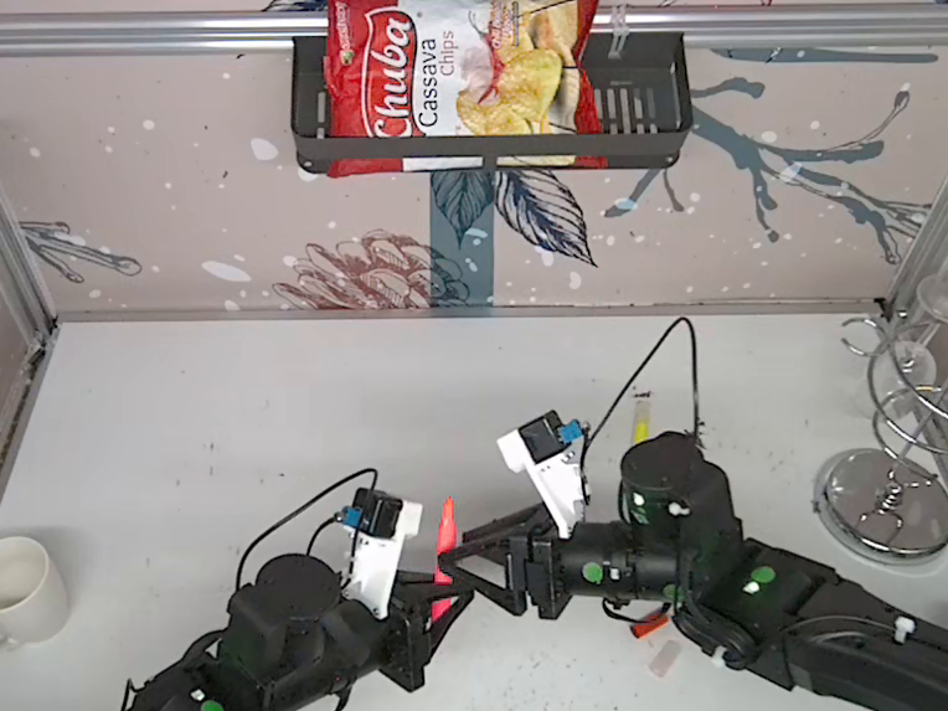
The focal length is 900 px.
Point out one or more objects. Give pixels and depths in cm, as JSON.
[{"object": "red cassava chips bag", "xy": [401, 62], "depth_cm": 89.1}, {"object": "white ceramic mug", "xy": [16, 591], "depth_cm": 88.6}]
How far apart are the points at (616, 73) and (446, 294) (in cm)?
40.7
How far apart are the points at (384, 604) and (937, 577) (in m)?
0.660
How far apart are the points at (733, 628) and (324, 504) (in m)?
0.280
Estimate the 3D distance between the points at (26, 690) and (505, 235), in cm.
77.4
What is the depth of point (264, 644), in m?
0.574
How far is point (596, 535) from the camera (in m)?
0.682
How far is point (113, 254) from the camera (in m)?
1.203
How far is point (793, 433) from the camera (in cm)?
109.9
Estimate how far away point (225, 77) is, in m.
1.019
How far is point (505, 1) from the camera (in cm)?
87.0
